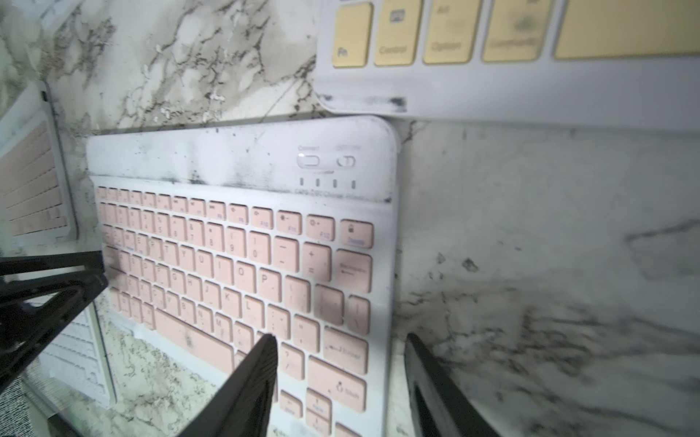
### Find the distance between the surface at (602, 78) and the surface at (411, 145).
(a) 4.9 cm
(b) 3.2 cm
(a)

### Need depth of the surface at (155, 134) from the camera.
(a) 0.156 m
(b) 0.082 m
(a)

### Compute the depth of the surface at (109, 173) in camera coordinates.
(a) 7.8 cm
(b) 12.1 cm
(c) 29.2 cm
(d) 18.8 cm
(d)

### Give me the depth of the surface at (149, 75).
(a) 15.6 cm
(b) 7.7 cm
(a)

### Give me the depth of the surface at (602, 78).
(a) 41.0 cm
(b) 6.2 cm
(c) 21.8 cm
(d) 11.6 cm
(b)

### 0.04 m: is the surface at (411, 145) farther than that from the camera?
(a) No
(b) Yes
(b)

